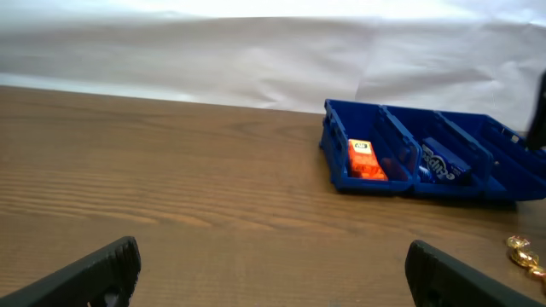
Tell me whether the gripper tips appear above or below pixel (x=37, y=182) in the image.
below
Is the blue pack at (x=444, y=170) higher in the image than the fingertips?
yes
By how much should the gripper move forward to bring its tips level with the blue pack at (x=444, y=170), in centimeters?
29.4
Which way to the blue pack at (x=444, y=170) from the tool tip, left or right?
right
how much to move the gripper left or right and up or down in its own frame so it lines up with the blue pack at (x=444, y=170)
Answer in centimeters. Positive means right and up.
(24.1, -12.6)
